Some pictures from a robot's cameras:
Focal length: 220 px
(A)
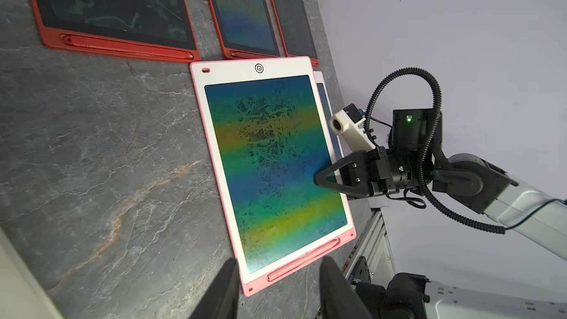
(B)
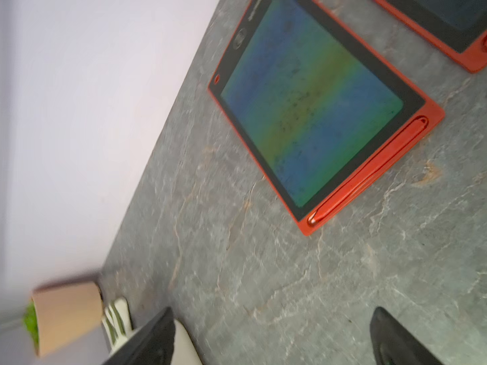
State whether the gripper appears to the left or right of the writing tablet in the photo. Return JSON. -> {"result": "left"}
